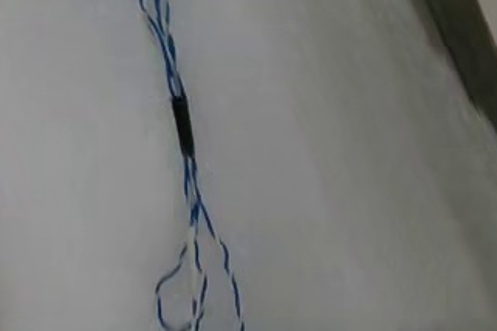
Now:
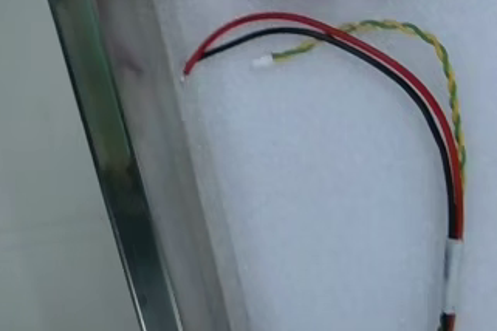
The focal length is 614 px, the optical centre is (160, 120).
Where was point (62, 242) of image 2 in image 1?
out of view
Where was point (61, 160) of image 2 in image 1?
out of view
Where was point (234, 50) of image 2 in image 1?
out of view
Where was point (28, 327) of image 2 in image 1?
out of view
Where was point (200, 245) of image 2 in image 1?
out of view
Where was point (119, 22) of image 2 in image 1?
out of view
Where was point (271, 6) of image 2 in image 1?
out of view
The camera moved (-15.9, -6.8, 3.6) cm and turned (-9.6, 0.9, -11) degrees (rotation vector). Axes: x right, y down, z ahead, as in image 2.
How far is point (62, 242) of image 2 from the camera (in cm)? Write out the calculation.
Match in image 1: out of view, so can't triangulate
Depth by eye ≈ 20.3 cm
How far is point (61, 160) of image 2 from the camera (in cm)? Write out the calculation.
Match in image 1: out of view, so can't triangulate
Depth by eye ≈ 19.5 cm
